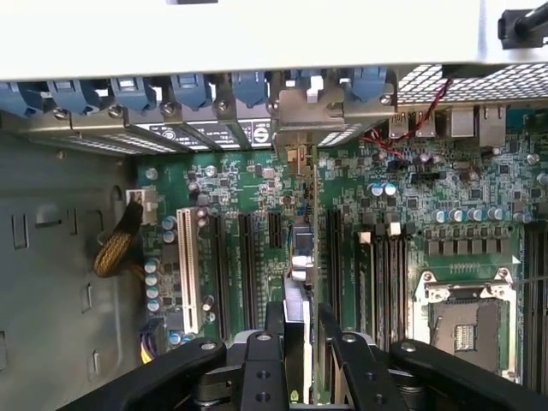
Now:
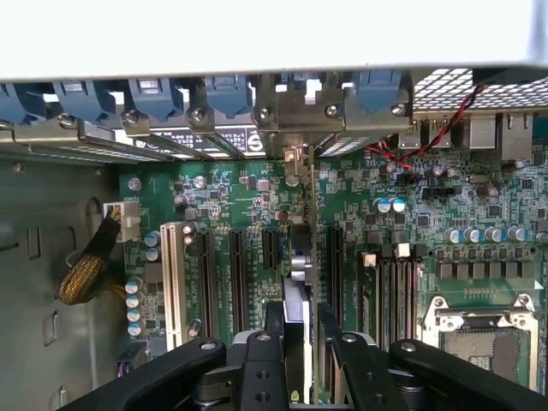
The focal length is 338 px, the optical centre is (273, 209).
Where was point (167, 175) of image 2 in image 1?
[181, 166]
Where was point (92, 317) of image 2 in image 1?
[116, 293]
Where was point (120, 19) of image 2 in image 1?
[181, 31]
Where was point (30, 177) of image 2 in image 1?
[68, 164]
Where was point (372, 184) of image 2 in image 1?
[366, 171]
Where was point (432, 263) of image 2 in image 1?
[421, 241]
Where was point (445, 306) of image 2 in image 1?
[433, 280]
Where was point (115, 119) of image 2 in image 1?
[155, 109]
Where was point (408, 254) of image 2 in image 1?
[399, 232]
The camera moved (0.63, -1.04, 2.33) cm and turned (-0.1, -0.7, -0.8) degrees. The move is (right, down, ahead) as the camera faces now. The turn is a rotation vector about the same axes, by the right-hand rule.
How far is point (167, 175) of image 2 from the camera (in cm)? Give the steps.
Match in image 1: (181, 166)
Lens distortion: small
With the camera's turn undone = (181, 166) rotated by (0.1, 0.7, 0.8) degrees = (186, 164)
Disparity in x = 186 - 167 = 19 px
Pixels from centre = 186 - 273 = -87 px
Depth = (focal length * move right - pixels from centre * move ahead) / disparity = (338 * 0.63 - (-87) * 2.33) / 19 = (212.94 - (-202.71)) / 19 = 415.65 / 19 = 21.9 cm
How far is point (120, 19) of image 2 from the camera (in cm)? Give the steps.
Match in image 1: (181, 31)
Lens distortion: small
With the camera's turn undone = (181, 31) rotated by (0.1, 0.7, 0.8) degrees = (188, 30)
Disparity in x = 188 - 120 = 68 px
Pixels from centre = 188 - 273 = -85 px
Depth = (focal length * move right - pixels from centre * move ahead) / disparity = (338 * 0.63 - (-85) * 2.33) / 68 = (212.94 - (-198.05)) / 68 = 410.99 / 68 = 6.0 cm
